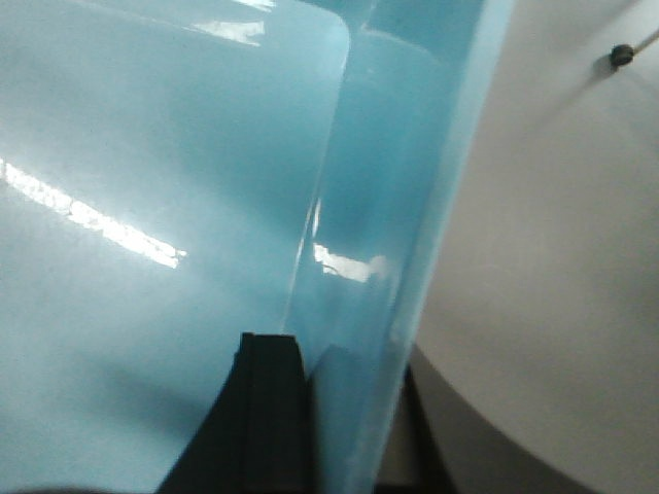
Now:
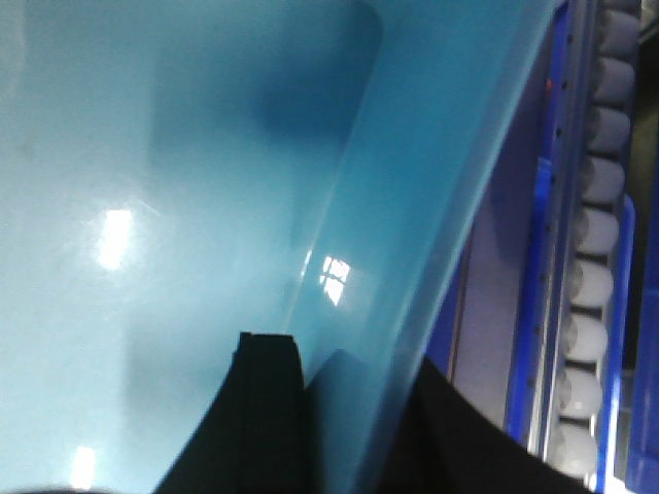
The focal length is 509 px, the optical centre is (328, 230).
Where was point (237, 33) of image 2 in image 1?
out of view
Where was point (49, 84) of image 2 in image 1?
out of view
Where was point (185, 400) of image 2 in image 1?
[168, 317]
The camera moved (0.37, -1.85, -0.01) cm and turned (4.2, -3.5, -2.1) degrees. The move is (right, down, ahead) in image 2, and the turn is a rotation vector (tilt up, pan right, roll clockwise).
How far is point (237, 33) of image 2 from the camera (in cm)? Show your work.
Same point in image 1: out of view, so can't triangulate
Depth ~ 16.9 cm
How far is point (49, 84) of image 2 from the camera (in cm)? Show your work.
Same point in image 1: out of view, so can't triangulate
Depth ~ 16.1 cm
